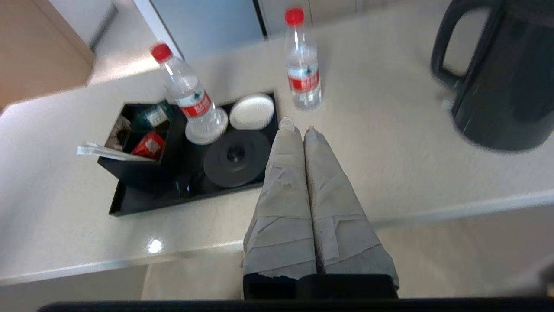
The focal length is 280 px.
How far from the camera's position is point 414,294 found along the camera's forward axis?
104.1 cm

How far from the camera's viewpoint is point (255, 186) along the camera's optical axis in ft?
1.633

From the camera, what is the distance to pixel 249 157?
1.732 ft

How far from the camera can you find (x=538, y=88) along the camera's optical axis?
0.349 meters

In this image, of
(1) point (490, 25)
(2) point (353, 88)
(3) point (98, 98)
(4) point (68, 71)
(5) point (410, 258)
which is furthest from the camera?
(4) point (68, 71)

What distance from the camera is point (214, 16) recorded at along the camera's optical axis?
6.048 feet

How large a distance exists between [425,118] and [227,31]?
1759 mm

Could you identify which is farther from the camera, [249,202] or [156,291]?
[156,291]

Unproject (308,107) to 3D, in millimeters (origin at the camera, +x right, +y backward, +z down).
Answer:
(64, -591, -106)

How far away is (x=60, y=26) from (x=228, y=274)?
2.697m

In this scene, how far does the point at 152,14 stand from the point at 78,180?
1592 mm

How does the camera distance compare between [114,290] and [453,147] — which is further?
[114,290]

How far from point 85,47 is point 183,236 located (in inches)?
121.75

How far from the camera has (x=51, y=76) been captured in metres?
2.270

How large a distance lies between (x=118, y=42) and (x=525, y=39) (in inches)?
138.05

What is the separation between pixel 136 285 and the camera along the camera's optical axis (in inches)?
50.72

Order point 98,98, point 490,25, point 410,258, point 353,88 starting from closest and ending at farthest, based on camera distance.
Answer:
point 490,25 < point 353,88 < point 98,98 < point 410,258

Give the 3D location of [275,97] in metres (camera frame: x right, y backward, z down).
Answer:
(-0.006, -0.642, -0.138)

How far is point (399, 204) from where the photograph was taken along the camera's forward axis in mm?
430

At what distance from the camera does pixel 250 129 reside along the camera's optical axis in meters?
0.573

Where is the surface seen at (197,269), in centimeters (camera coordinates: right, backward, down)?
(-38.7, -131.6, 53.2)

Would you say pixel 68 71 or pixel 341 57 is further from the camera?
pixel 68 71

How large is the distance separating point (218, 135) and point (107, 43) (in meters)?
3.214
